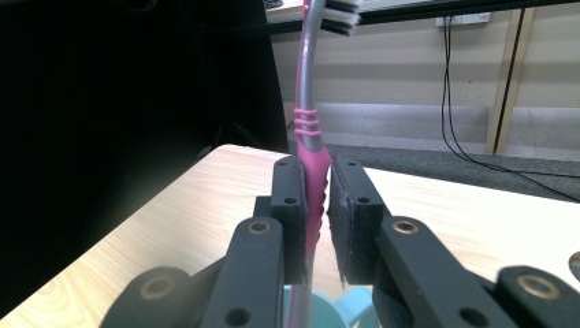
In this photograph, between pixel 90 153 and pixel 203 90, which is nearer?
pixel 90 153

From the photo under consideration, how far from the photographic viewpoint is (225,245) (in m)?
0.374

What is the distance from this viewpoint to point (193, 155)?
1.341m

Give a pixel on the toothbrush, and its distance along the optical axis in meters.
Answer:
(311,144), 0.104 meters

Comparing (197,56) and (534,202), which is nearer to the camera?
(534,202)

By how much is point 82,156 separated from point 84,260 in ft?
2.225

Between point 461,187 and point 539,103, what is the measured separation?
1.133m

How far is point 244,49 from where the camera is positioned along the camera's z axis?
1273mm

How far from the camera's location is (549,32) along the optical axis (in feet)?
3.331

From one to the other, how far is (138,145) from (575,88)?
63.70 inches

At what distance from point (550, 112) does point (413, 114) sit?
1.693 feet

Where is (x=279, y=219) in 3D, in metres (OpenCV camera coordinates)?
(-0.002, 0.014, 0.076)

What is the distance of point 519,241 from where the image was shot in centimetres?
28.9

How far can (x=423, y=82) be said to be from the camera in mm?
1293

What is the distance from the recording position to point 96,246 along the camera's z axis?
42.8 centimetres

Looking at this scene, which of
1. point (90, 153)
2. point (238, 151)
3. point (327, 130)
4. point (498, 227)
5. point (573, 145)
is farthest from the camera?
point (327, 130)

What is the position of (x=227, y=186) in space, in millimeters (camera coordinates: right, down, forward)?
(-99, 37, 476)

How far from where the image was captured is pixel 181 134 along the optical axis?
1268 millimetres
